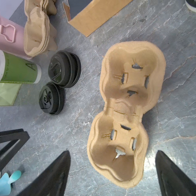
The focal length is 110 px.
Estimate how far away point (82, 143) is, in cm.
27.0
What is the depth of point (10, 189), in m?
0.414
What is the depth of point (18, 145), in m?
0.199
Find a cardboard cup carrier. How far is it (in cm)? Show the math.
Pixel: (125, 110)
Edges: (111, 182), (138, 41)
Size in the image = √((138 − 111)² + (182 − 41)²) = 144 px
Actual size ≈ 21.3 cm
Distance from the camera = focal length × actual size / size in the image = 110 × 21.3 / 144 = 16.3 cm
